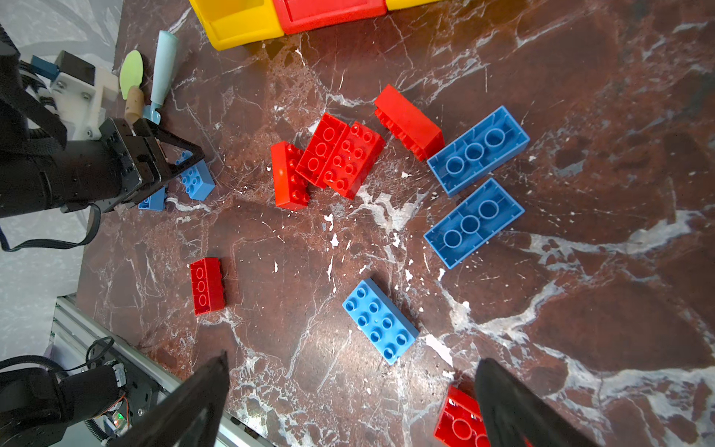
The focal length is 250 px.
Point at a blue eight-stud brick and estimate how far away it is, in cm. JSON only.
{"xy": [380, 321], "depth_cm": 21.7}
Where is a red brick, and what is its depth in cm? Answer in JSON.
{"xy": [460, 421], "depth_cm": 18.5}
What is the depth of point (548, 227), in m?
0.19
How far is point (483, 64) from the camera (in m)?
0.22
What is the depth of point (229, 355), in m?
0.32
